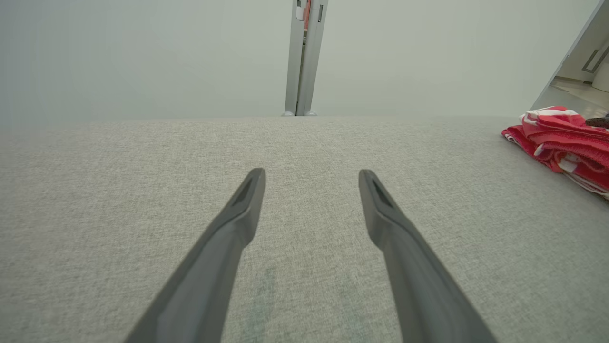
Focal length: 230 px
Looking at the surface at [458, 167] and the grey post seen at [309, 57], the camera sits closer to the surface at [458, 167].
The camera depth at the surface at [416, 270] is 6.3 cm.
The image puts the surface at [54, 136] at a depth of 23.7 cm.
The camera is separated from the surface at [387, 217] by 8.0 cm.
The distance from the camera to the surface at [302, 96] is 64.5 cm.
